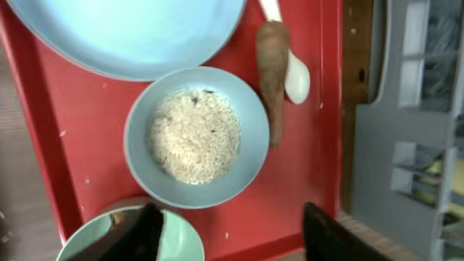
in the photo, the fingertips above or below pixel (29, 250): Above.
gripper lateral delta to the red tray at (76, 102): 135 millimetres left.
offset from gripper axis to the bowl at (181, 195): 44 millimetres left; 71 millimetres down.
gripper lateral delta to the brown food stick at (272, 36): 37 millimetres right.
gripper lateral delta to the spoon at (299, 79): 71 millimetres right.
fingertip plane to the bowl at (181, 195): 92 millimetres.
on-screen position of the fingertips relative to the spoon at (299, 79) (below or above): Below.
